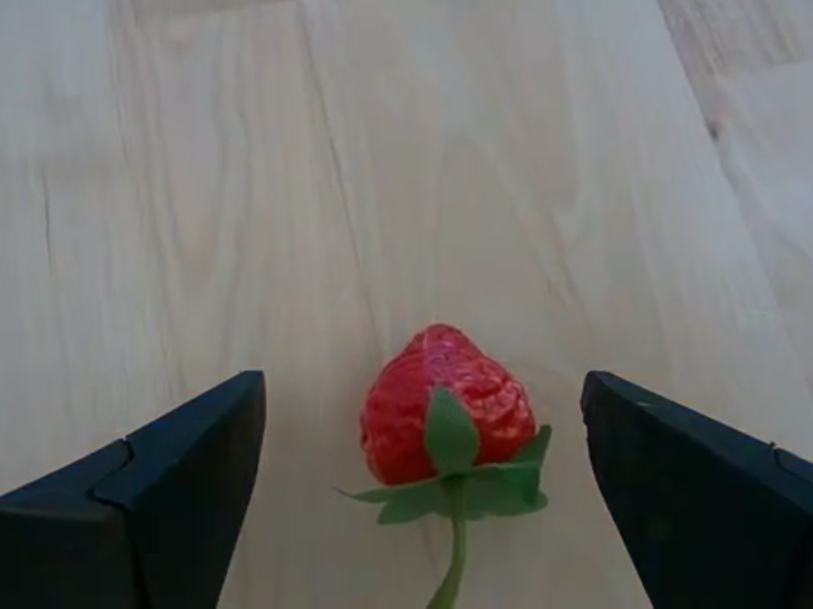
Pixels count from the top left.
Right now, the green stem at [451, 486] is 0.02 m from the gripper tips.
